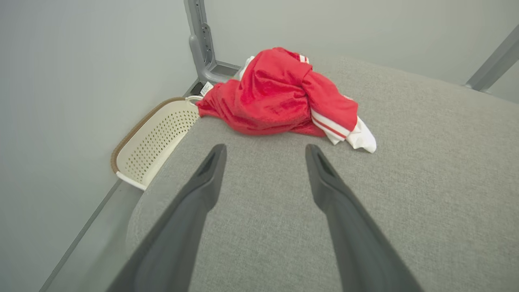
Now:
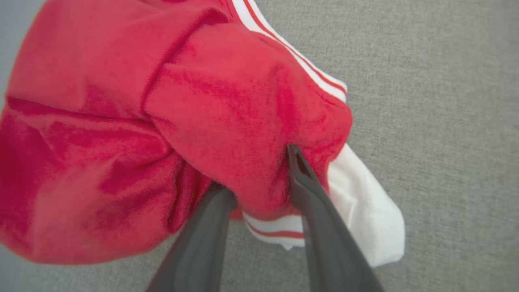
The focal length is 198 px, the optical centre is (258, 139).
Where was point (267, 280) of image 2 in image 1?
[325, 155]
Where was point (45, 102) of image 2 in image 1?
[266, 76]
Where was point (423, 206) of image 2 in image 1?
[382, 139]
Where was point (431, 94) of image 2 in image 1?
[383, 109]
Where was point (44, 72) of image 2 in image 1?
[267, 69]
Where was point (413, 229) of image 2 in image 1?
[379, 144]
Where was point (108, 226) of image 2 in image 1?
[284, 113]
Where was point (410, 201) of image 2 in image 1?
[377, 137]
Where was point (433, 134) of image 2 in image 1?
[384, 120]
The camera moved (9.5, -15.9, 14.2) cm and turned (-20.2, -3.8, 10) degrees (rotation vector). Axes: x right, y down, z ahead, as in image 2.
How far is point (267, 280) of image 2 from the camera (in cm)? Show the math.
Same point in image 1: (325, 155)
Lens distortion: small
With the camera's turn undone = (325, 155) rotated by (20.2, 3.8, -10) degrees = (339, 69)
Disparity in y = 69 - 280 = -211 px
Pixels from centre = 69 - 139 = -70 px
Depth = (focal length * move down - pixels from centre * move ahead) / disparity = (198 * (-15.9) - (-70) * 14.2) / (-211) = (-3148.2 - (-994)) / (-211) = -2154.2 / (-211) = 10.2 cm
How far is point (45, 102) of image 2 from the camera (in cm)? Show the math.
Same point in image 1: (266, 76)
Lens distortion: too large to triangulate
Depth ~ 7.9 cm
